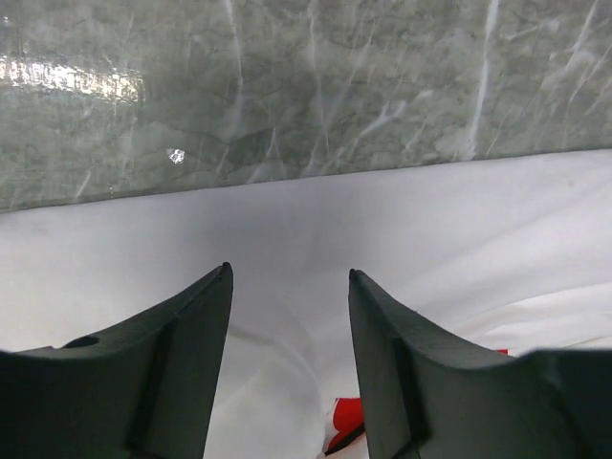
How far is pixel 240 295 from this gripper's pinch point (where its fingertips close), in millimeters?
39

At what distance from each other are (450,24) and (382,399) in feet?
0.554

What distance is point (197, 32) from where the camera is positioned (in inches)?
5.66

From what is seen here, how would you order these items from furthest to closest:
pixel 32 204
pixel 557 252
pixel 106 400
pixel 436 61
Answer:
pixel 557 252 → pixel 436 61 → pixel 32 204 → pixel 106 400

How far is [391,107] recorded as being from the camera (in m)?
0.177

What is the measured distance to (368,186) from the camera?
0.601 feet

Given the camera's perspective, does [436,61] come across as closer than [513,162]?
Yes

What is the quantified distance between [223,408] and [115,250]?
0.313 feet

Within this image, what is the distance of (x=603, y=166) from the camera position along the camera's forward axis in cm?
22.8

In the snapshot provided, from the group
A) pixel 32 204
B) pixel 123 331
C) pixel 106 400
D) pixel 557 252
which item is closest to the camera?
pixel 106 400

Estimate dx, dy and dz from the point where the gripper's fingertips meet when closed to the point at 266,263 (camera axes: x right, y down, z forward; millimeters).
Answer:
(-12, -3, 27)

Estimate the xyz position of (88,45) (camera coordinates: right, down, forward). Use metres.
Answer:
(-0.079, -0.068, 0.135)

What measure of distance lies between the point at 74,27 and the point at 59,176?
0.179ft

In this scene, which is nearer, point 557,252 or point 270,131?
point 270,131

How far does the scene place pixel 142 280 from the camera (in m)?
0.161

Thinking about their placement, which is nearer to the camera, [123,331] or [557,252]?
[123,331]

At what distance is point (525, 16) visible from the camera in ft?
0.601

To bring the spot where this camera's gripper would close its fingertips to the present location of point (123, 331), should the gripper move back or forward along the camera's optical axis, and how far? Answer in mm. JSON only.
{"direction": "back", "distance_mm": 67}

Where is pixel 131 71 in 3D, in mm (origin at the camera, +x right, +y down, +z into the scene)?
(-66, -61, 141)

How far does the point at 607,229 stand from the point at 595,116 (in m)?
0.081

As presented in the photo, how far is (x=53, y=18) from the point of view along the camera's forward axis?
0.425 feet

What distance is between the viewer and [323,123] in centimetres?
16.9

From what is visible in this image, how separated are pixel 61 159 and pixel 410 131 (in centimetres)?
15.3

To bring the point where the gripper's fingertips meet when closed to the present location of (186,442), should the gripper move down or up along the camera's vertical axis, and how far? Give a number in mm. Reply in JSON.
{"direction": "down", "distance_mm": 36}

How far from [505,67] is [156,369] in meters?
0.207

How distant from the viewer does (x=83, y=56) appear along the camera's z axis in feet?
0.444

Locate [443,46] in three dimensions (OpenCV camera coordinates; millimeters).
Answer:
(65, -88, 175)
